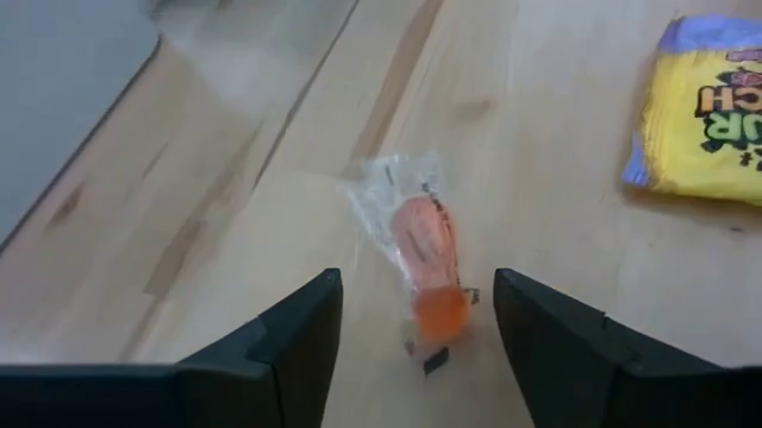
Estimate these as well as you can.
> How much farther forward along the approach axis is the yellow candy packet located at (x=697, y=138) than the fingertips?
27 mm
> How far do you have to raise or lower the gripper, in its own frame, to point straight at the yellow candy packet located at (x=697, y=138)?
38 mm up
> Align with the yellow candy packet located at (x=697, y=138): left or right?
right
